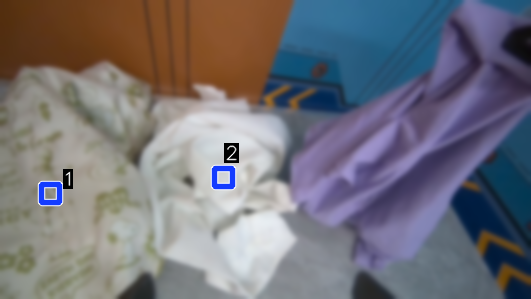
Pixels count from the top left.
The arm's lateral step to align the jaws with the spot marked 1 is twenty-five centimetres to the left.
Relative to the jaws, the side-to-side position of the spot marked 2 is six centimetres to the left.
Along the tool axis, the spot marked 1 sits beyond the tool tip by fifteen centimetres.
